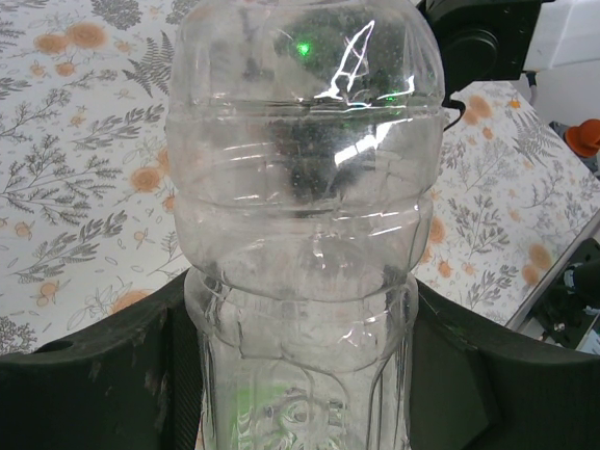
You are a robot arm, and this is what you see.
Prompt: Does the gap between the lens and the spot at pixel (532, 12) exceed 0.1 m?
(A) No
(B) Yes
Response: (B)

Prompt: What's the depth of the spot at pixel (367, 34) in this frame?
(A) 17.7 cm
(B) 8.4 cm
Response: (B)

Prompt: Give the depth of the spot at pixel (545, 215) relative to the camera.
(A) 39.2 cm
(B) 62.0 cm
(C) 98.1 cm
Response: (B)

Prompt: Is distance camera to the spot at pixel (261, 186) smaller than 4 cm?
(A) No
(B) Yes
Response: (A)

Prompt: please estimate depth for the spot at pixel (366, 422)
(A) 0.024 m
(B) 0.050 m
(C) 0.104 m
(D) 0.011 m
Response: (C)

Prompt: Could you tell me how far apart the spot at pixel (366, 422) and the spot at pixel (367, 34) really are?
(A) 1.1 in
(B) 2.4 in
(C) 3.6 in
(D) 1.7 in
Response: (C)

